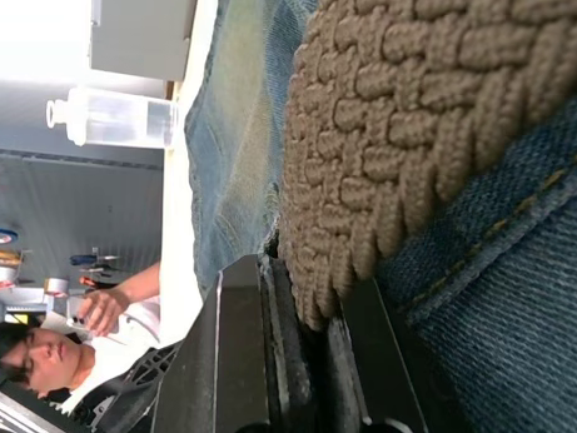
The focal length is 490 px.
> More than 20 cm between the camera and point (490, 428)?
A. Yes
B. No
B
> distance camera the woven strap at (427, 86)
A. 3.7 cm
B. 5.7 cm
B
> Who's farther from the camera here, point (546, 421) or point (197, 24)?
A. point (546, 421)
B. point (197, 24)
B
